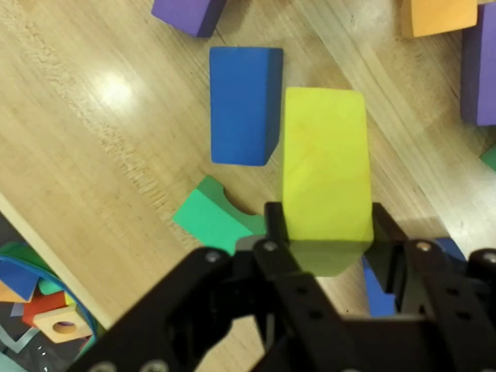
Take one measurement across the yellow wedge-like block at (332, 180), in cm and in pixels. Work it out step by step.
True size ≈ 3.7 cm
Endpoints: (282, 183), (369, 179)
Apparent size = sqrt((369 - 282)^2 + (183 - 179)^2) = 87 px
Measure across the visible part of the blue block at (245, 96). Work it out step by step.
True size ≈ 7.4 cm
Endpoints: (244, 165), (246, 47)
Apparent size = sqrt((246 - 244)^2 + (165 - 47)^2) = 118 px
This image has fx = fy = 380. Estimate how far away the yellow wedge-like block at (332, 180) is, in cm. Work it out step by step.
Depth = focal length * true size / apparent size = 380 * 3.7 / 87 = 16.2 cm
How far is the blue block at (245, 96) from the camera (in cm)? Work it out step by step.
Depth = focal length * true size / apparent size = 380 * 7.4 / 118 = 23.8 cm
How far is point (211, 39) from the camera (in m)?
0.304
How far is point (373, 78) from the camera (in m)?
0.290
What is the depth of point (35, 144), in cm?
37.0
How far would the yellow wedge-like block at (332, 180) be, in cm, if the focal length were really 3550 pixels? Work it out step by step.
Depth = focal length * true size / apparent size = 3550 * 3.7 / 87 = 151.0 cm
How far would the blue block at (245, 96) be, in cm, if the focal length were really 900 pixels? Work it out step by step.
Depth = focal length * true size / apparent size = 900 * 7.4 / 118 = 56.4 cm
